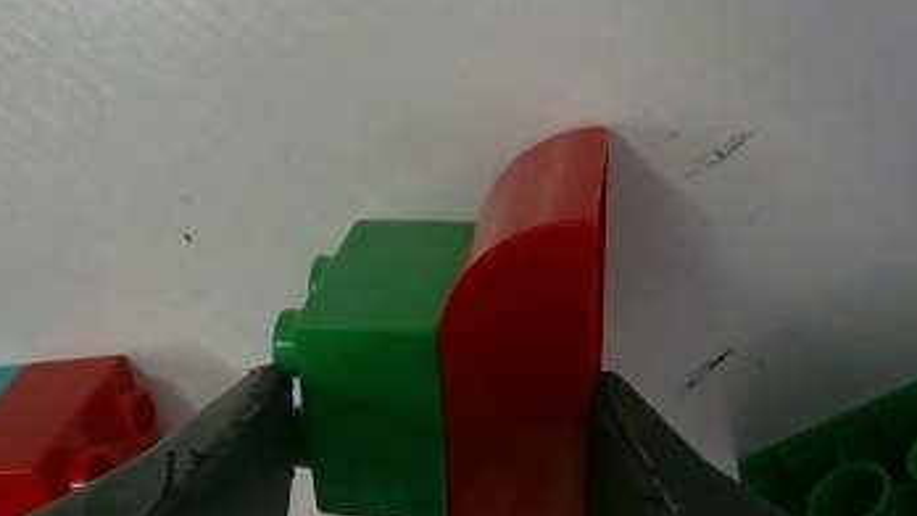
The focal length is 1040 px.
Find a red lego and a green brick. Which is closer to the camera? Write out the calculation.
Red lego: pixel (69, 419), depth ~ 16.1 cm
Green brick: pixel (362, 354), depth ~ 13.2 cm
Comparison: 13.2 < 16.1
Answer: green brick
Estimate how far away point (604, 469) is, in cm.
12.1
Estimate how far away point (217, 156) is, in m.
0.156
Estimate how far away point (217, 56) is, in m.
0.149
